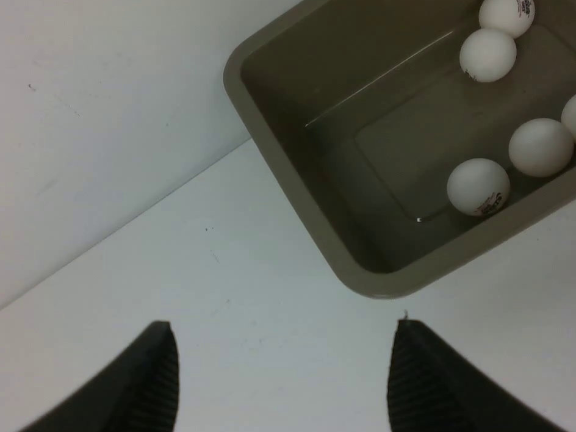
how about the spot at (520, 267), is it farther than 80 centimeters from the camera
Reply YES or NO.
NO.
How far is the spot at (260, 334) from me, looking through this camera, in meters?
Roughly 0.407 meters.
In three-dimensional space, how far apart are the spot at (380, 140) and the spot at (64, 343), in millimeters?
Roughly 306 millimeters.
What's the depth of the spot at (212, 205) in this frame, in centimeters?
Roughly 46.6 centimeters.
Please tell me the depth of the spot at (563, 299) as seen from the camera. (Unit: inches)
Roughly 14.2 inches.
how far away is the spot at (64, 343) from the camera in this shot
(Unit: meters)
Roughly 0.449 meters.
